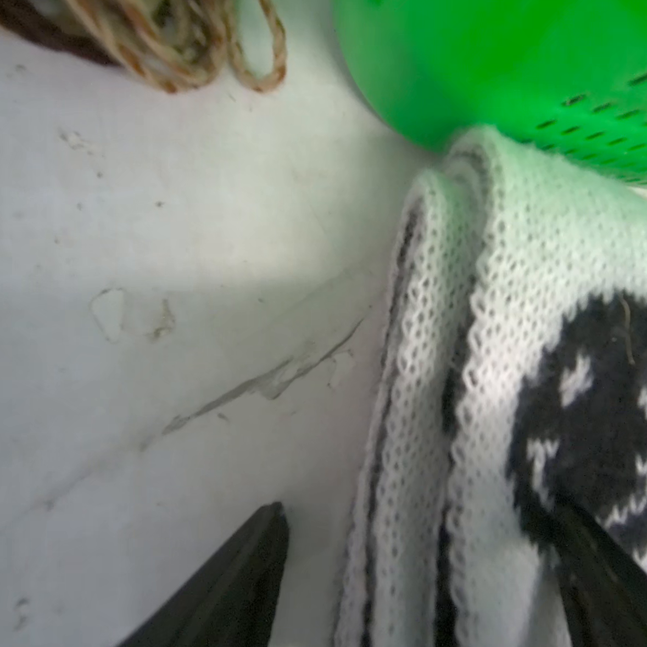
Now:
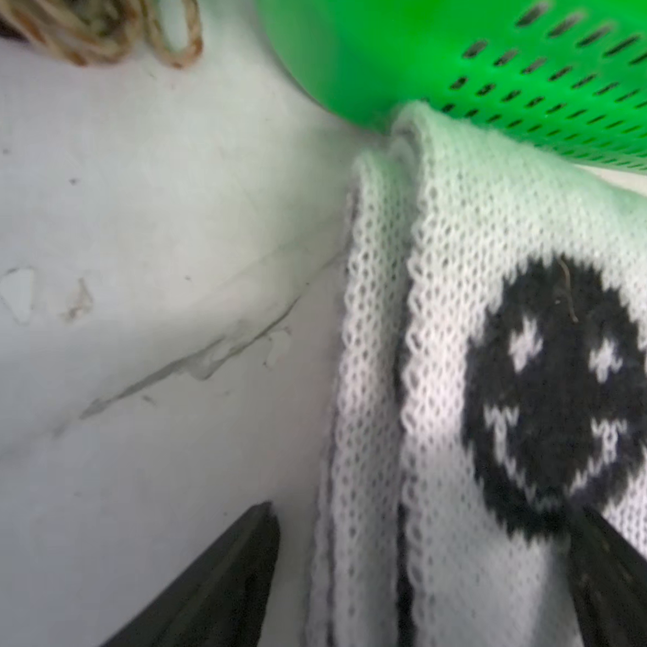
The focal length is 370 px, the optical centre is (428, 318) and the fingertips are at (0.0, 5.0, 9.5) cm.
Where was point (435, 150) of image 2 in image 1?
[505, 180]
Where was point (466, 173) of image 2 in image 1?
[534, 205]
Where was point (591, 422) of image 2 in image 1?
[636, 460]
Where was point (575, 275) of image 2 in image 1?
[634, 312]
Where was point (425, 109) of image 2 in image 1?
[495, 133]
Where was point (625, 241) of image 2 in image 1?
out of view
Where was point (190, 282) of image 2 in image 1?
[262, 304]
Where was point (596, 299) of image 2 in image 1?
out of view
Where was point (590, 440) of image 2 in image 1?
[632, 477]
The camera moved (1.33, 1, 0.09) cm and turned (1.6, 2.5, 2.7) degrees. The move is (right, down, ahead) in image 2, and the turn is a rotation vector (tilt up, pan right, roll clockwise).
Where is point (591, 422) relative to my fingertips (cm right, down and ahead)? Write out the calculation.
Match in image 1: (636, 460)
Lens distortion: small
Without the rotation = (636, 460) rotated by (-1.6, -2.5, -2.7) degrees = (624, 459)
Shift in y = 459 - 422 = 37 px
Pixels from centre = 459 - 318 = 141 px
Depth = (focal length · move down - pixels from centre · move ahead) / shift = (370 · 1 - 141 · 0.09) / 37 = (370 - 12.69) / 37 = 357.31 / 37 = 9.7 cm
Right of the camera = (x - centre x) · depth / focal length = (591 - 428) · 9.7 / 370 = 4.3 cm
Down from the camera = (y - centre y) · depth / focal length = (422 - 318) · 9.7 / 370 = 2.7 cm
From the fingertips = (right, down, depth) - fingertips = (4.3, 2.7, 9.7) - (0.0, 5.0, 9.5) = (4.3, -2.3, 0.2) cm
Between the fingers? no
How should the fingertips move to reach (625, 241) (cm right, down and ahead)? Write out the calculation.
Match in image 1: out of view, so can't triangulate
Depth by eye ≈ 10.1 cm
Right of the camera = (x - centre x) · depth / focal length = (625 - 428) · 10.1 / 370 = 5.4 cm
Down from the camera = (y - centre y) · depth / focal length = (241 - 318) · 10.1 / 370 = -2.1 cm
From the fingertips = (right, down, depth) - fingertips = (5.4, -2.1, 10.1) - (0.0, 5.0, 9.5) = (5.4, -7.1, 0.6) cm
Between the fingers? no
